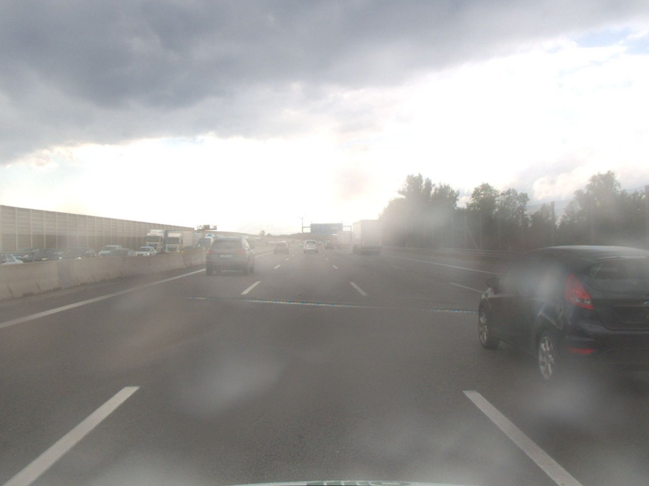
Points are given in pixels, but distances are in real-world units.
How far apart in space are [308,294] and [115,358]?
414 inches

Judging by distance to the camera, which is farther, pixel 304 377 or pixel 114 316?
pixel 114 316

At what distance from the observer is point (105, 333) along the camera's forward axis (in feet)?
36.6

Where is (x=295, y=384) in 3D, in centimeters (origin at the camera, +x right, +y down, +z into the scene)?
(-32, 146, 709)

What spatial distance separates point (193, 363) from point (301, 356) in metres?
1.50

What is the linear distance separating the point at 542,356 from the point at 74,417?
15.9 feet

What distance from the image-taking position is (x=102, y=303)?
16.4 meters

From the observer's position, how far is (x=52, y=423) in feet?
18.3

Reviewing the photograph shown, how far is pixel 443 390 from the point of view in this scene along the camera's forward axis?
268 inches

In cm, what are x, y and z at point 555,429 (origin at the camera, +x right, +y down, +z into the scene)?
(193, 149, 548)

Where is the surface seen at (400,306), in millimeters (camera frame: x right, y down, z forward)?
(1816, 1459, 15678)

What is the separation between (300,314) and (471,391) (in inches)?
294

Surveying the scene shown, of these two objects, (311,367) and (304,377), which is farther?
(311,367)

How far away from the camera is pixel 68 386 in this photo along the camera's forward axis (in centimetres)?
693

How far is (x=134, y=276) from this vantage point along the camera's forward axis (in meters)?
26.9

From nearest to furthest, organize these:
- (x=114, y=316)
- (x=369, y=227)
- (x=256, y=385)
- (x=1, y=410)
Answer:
(x=1, y=410)
(x=256, y=385)
(x=114, y=316)
(x=369, y=227)

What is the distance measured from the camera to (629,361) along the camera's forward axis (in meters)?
5.37

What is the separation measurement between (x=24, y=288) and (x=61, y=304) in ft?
4.48

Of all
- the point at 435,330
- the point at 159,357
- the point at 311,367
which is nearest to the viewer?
the point at 311,367

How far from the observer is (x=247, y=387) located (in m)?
6.90

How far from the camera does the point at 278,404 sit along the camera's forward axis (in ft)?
20.6

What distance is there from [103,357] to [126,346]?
96 centimetres

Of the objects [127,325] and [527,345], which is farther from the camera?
[127,325]
